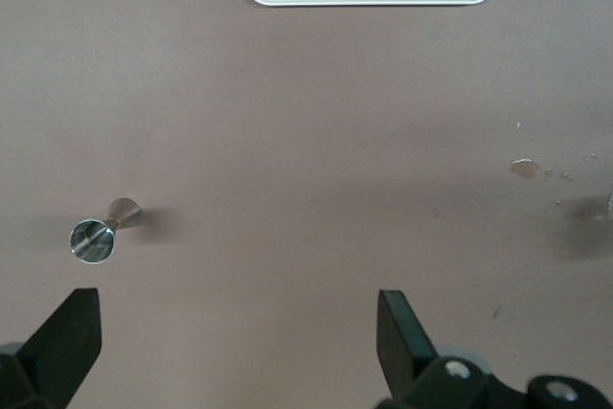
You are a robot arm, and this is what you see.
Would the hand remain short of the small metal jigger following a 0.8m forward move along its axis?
No.
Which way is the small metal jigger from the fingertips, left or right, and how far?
0.169m left.
